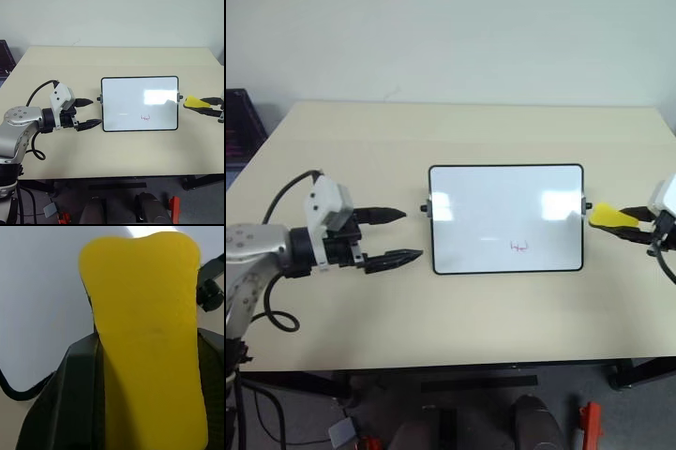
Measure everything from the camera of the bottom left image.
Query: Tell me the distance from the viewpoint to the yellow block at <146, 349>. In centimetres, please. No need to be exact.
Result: Maybe 9 centimetres.
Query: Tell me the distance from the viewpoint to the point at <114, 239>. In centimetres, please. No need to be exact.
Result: Maybe 10 centimetres.
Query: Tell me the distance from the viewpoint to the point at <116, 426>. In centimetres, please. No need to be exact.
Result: Maybe 9 centimetres.
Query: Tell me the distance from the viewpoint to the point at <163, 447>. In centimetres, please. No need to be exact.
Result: Maybe 9 centimetres.
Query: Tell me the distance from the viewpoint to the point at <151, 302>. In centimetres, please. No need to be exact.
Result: Maybe 9 centimetres.
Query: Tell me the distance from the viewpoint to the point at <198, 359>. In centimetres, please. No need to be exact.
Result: Maybe 9 centimetres.
